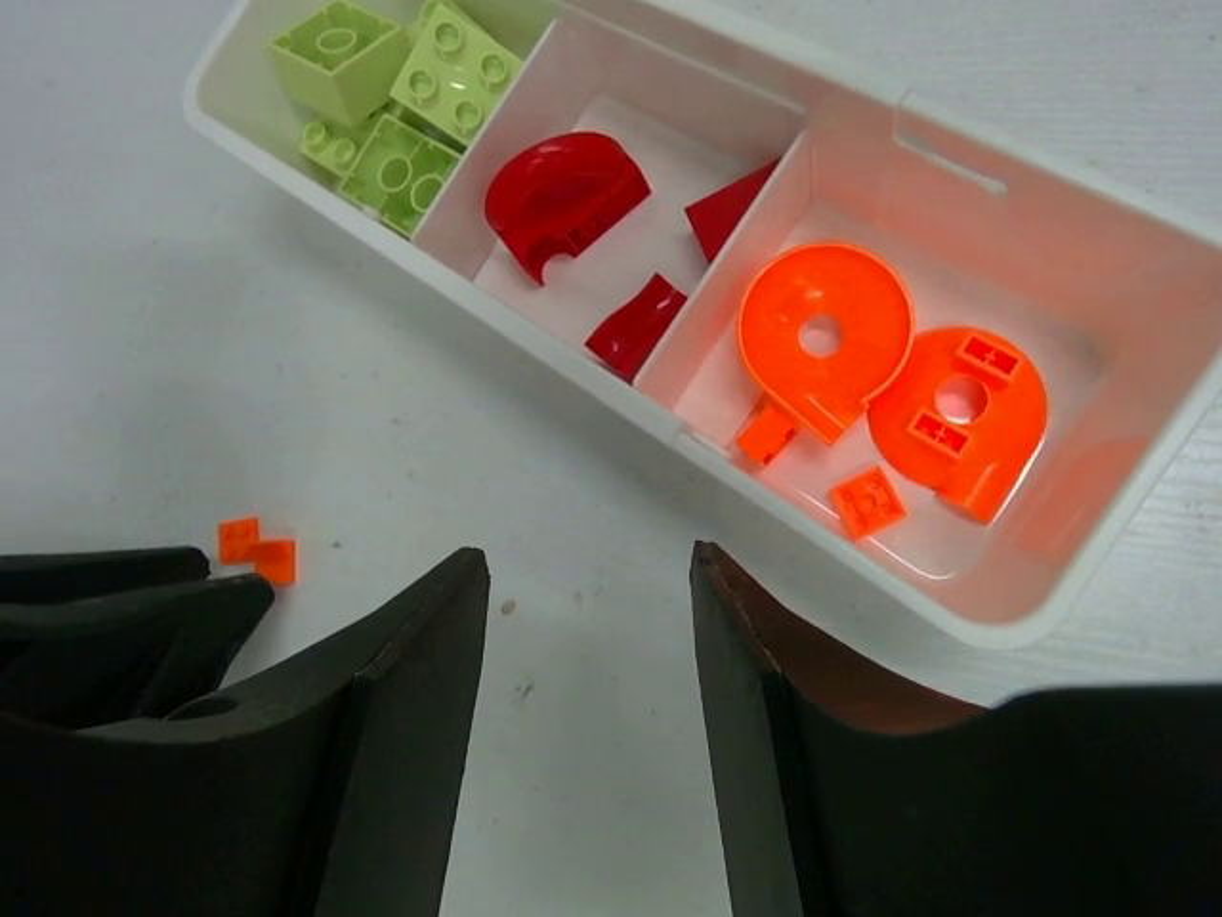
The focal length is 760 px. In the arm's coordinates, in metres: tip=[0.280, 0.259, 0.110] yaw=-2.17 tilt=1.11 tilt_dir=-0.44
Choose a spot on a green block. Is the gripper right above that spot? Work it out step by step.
Green block: pixel (340, 58)
Going straight down, the gripper lands at: (685, 584)
Offset right in the picture ≈ -0.095 m
Offset up in the picture ≈ 0.165 m
Picture right, in the arm's axes = (cos(yaw), sin(yaw)) = (cos(-2.17), sin(-2.17)) = (-0.564, -0.826)
Picture up, in the arm's axes = (-sin(yaw), cos(yaw)) = (0.826, -0.564)
Move = offset right × picture right + offset up × picture up = -0.095 × (-0.564, -0.826) + 0.165 × (0.826, -0.564) = (0.190, -0.015) m
New position = tip + move = (0.280, 0.259) + (0.190, -0.015) = (0.470, 0.244) m
Length of the move = √(0.190² + (-0.015)²) = 0.191 m
Lined up (within 0.02 m)? 0.191 ≥ 0.02, so no
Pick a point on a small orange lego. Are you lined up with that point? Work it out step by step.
Small orange lego: pixel (867, 505)
Going straight down, the gripper lands at: (685, 584)
Offset right in the picture ≈ 0.055 m
Offset up in the picture ≈ 0.021 m
Picture right, in the arm's axes = (cos(yaw), sin(yaw)) = (cos(-2.17), sin(-2.17)) = (-0.564, -0.826)
Picture up, in the arm's axes = (-sin(yaw), cos(yaw)) = (0.826, -0.564)
Move = offset right × picture right + offset up × picture up = 0.055 × (-0.564, -0.826) + 0.021 × (0.826, -0.564) = (-0.014, -0.057) m
New position = tip + move = (0.280, 0.259) + (-0.014, -0.057) = (0.266, 0.202) m
Length of the move = √((-0.014)² + (-0.057)²) = 0.059 m
Lined up (within 0.02 m)? 0.059 ≥ 0.02, so no
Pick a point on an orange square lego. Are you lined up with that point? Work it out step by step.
Orange square lego: pixel (239, 533)
Going straight down, the gripper lands at: (685, 584)
Offset right in the picture ≈ -0.167 m
Offset up in the picture ≈ 0.021 m
Picture right, in the arm's axes = (cos(yaw), sin(yaw)) = (cos(-2.17), sin(-2.17)) = (-0.564, -0.826)
Picture up, in the arm's axes = (-sin(yaw), cos(yaw)) = (0.826, -0.564)
Move = offset right × picture right + offset up × picture up = -0.167 × (-0.564, -0.826) + 0.021 × (0.826, -0.564) = (0.112, 0.126) m
New position = tip + move = (0.280, 0.259) + (0.112, 0.126) = (0.392, 0.385) m
Length of the move = √(0.112² + 0.126²) = 0.169 m
Lined up (within 0.02 m)? 0.169 ≥ 0.02, so no
